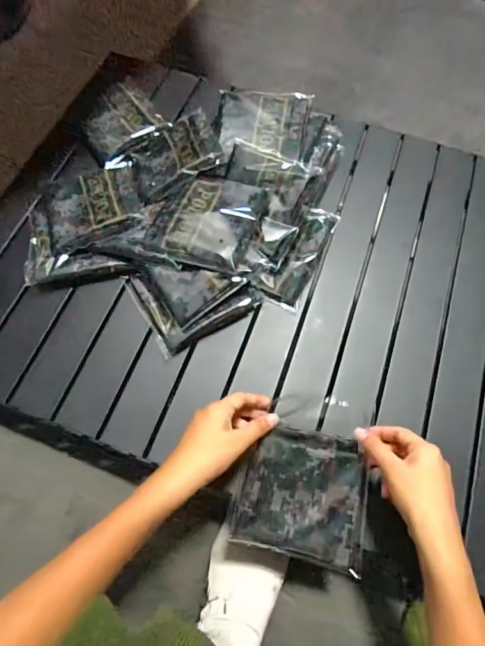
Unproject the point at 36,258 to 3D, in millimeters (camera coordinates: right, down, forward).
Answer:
(-263, -82, 494)

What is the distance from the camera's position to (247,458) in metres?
0.41

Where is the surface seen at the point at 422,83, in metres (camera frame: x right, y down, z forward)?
(0.659, -0.877, 1.417)

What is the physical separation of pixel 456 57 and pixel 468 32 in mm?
97

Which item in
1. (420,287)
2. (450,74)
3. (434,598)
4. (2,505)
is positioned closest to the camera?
(434,598)

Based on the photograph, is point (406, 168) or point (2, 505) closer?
point (2, 505)

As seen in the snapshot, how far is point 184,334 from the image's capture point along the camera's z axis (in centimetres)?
46.4

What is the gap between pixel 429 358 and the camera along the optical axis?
0.48m

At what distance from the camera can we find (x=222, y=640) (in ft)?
1.24

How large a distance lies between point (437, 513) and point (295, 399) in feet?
0.58

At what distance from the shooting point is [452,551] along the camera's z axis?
32.1 centimetres

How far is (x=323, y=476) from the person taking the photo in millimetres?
408

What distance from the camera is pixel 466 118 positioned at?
141.9 cm

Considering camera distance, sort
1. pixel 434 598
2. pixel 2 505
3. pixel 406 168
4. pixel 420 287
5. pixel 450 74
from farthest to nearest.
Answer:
pixel 450 74 → pixel 406 168 → pixel 420 287 → pixel 2 505 → pixel 434 598

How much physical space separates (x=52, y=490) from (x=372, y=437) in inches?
14.13

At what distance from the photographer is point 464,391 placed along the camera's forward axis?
0.47 metres

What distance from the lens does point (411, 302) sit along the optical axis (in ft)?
1.68

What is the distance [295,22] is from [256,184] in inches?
54.91

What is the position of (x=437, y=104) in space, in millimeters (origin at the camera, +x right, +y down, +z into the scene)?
(716, -803, 1423)

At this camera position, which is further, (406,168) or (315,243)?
(406,168)

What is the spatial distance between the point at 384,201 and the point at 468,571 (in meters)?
0.47

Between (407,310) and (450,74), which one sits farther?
(450,74)

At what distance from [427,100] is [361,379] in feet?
4.62
